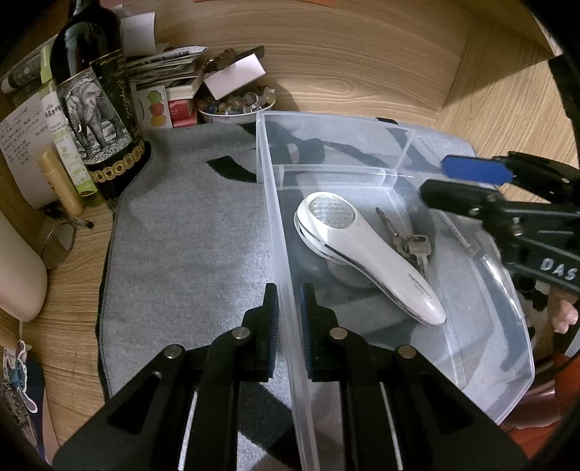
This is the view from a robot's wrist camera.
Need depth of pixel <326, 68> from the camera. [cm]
29.2 cm.
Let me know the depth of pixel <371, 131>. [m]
0.183 m.
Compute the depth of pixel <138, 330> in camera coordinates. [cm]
12.4 cm.
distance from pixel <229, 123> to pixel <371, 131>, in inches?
6.4 in.
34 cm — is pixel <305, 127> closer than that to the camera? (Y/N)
Y.
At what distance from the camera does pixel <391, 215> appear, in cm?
21.2 cm.
